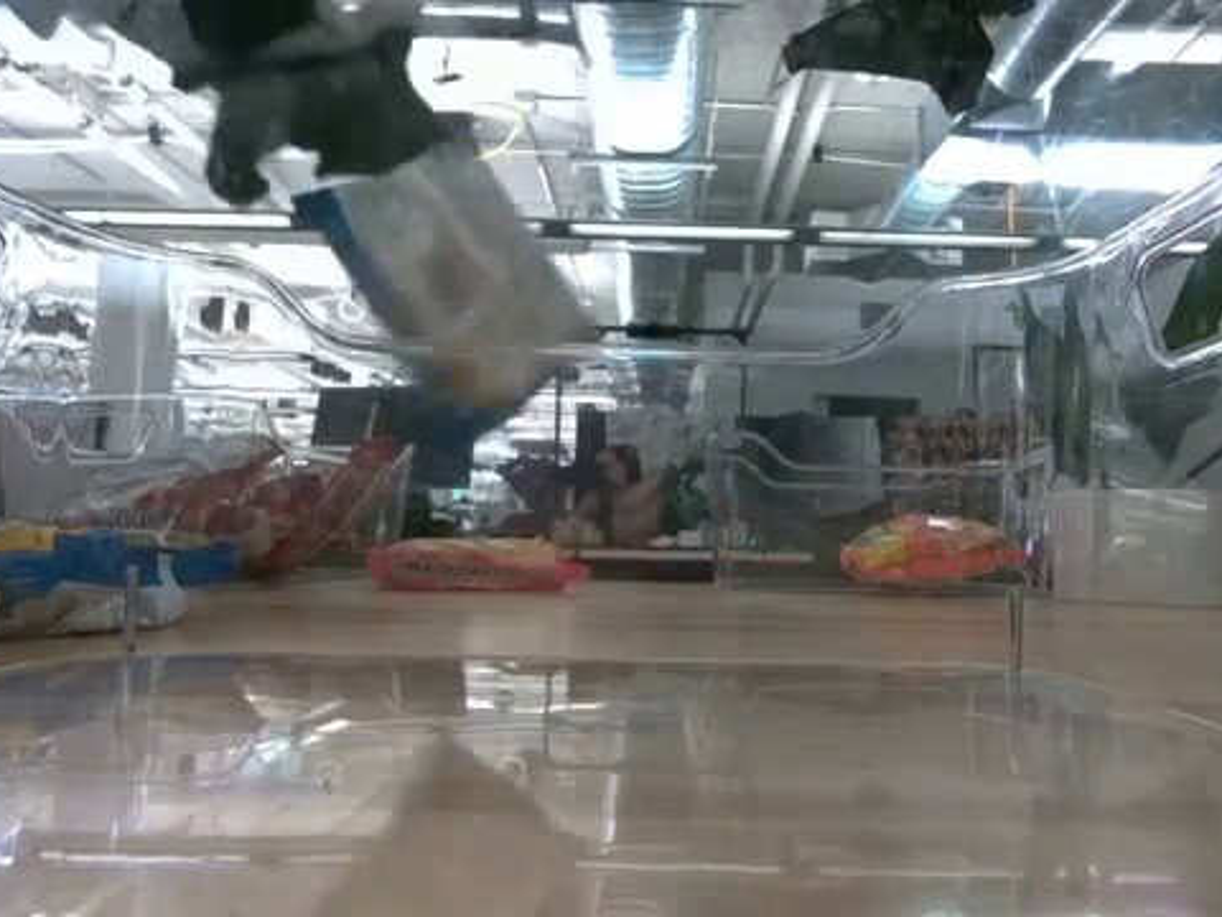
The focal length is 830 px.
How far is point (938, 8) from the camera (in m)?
0.39
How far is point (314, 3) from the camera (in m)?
0.40
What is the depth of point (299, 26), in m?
0.38
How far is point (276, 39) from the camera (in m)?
0.38
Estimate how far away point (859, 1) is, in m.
0.39
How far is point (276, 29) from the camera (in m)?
0.38
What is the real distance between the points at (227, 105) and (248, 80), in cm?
1.3
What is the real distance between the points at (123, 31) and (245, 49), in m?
0.06
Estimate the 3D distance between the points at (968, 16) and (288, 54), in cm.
32.0
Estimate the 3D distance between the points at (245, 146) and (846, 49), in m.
0.27
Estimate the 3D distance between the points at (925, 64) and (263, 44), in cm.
30.8
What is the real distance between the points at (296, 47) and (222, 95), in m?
0.07
